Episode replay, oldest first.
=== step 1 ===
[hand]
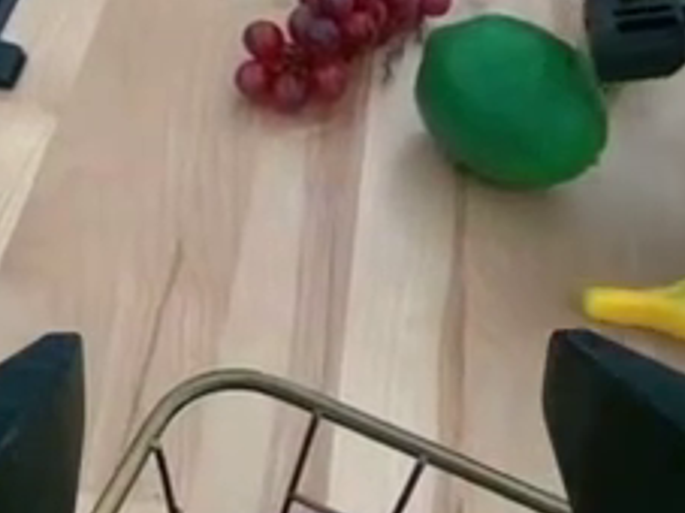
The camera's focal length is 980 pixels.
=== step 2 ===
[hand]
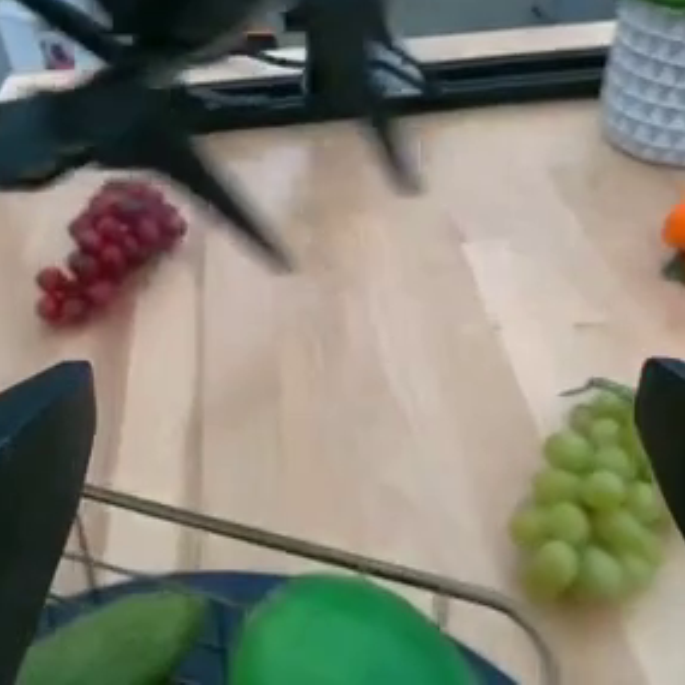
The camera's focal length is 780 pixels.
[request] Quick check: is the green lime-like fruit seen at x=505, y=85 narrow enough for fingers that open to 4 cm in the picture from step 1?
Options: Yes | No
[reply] No
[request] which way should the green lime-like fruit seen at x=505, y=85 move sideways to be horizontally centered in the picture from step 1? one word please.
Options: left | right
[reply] left
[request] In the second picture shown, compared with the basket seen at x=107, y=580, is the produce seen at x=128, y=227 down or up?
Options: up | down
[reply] up
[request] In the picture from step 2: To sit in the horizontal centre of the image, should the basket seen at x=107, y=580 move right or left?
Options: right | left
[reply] right
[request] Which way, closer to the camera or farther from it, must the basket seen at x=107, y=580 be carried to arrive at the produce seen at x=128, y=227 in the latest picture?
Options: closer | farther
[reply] farther
